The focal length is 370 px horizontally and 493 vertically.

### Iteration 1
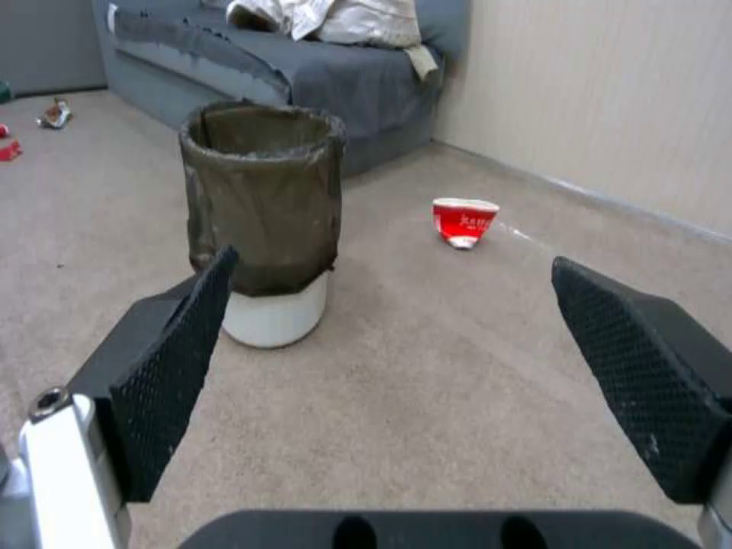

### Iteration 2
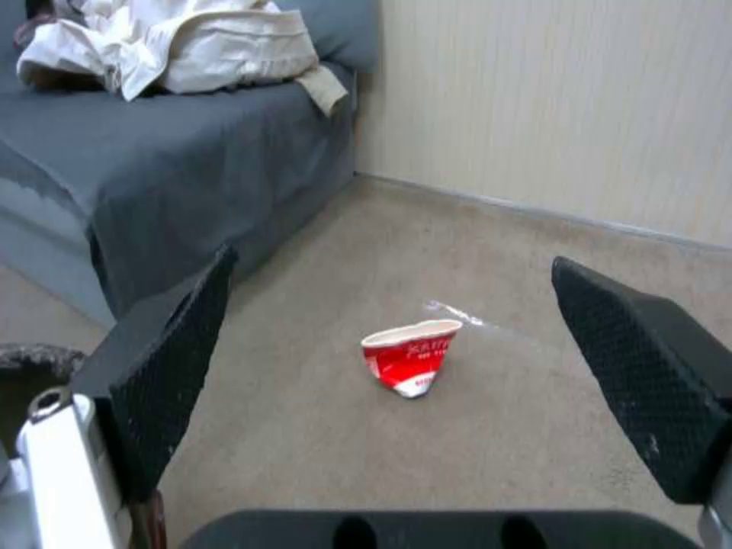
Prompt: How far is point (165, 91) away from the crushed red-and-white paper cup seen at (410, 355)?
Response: 681 mm

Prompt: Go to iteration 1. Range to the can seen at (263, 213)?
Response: 519 mm

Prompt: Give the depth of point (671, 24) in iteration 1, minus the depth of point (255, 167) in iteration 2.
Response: 309 mm

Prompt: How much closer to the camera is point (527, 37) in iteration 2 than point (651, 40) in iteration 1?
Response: 185 mm

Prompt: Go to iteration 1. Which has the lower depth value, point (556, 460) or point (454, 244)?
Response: point (556, 460)

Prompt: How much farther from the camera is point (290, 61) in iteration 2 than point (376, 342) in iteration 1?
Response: 184 mm

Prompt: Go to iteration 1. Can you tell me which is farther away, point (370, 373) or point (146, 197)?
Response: point (146, 197)

